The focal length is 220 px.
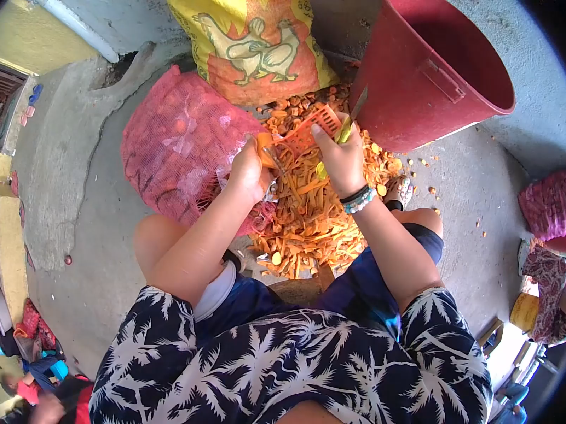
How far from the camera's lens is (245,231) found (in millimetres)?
732

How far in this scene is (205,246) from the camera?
0.918 feet

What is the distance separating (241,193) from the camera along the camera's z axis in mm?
298

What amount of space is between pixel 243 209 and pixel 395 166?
2.294 feet

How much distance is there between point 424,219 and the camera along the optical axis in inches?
13.05

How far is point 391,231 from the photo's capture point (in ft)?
0.88

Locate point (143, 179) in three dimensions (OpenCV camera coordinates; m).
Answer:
(-0.461, -0.111, 0.612)

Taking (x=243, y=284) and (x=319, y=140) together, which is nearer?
(x=319, y=140)

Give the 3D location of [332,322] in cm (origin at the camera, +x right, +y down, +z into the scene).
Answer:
(7.9, 16.7, 29.5)

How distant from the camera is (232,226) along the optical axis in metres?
0.30

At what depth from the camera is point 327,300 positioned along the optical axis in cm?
39.9

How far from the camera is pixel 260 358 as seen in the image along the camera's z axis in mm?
180

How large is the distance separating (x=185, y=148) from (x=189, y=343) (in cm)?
57.2

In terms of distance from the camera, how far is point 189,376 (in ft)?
0.42

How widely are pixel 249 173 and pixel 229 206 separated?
0.06 m

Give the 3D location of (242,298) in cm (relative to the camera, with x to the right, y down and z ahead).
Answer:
(-7.3, 16.1, 37.5)

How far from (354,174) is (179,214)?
1.945ft

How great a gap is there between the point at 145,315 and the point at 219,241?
145 mm

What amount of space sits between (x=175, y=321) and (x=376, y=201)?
0.969 feet

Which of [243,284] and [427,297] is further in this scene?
[243,284]
